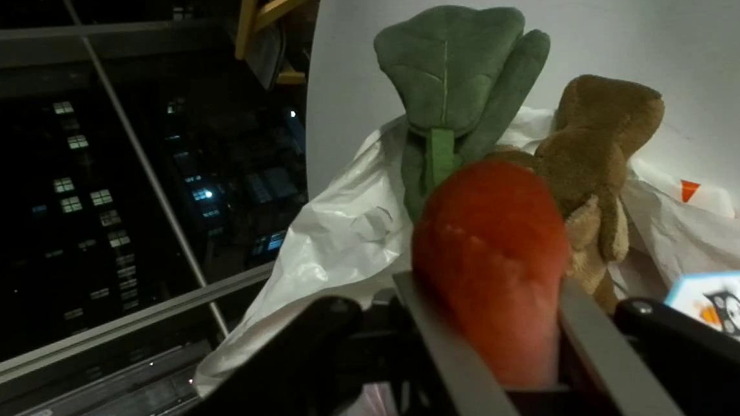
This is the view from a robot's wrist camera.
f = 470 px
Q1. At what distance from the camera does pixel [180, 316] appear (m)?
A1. 1.58

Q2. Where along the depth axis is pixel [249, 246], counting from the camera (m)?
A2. 2.47

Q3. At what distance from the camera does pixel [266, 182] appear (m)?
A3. 2.61

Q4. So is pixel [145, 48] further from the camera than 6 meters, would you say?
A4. No.

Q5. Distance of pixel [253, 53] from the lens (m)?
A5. 1.87

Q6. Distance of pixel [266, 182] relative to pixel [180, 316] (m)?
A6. 1.15

